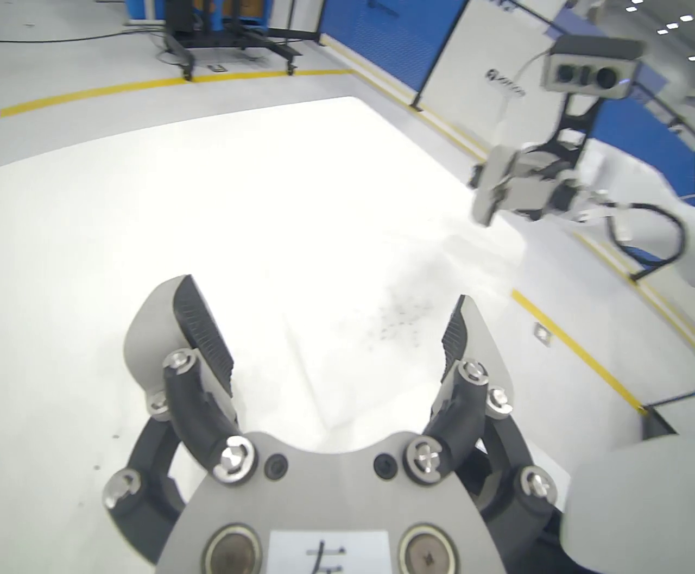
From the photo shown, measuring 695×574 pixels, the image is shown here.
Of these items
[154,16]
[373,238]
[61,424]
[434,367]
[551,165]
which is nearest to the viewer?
[61,424]

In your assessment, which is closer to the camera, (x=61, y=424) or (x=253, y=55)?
(x=61, y=424)

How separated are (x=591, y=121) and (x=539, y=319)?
1883 mm

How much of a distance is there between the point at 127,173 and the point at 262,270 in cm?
21.7

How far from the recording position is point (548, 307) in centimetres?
175.1

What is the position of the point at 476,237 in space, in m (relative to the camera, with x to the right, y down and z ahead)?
(0.293, -0.104, 0.541)

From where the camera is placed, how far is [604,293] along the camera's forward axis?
85.78 inches

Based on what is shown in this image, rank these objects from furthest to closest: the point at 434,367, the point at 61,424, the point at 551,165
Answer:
the point at 434,367, the point at 551,165, the point at 61,424

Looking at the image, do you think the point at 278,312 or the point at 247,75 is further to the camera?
the point at 247,75

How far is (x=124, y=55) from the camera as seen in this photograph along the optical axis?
1.70 metres

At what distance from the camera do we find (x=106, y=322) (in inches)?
9.05

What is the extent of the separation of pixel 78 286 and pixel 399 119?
122.20 inches

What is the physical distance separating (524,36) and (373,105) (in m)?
1.43

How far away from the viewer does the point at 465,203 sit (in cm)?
59.8

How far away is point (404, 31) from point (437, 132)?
1.06 m

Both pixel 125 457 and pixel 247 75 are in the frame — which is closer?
pixel 125 457

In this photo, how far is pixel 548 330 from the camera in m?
1.66

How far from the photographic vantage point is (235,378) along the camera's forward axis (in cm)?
24.7

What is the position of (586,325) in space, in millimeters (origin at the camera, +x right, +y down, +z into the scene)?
(1826, 284, 1805)

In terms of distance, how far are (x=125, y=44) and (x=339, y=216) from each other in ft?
9.08

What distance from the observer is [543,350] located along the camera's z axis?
155.3 centimetres

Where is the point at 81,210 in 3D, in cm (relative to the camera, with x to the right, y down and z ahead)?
(-28.5, -8.5, 27.1)

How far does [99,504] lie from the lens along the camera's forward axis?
16.9 cm
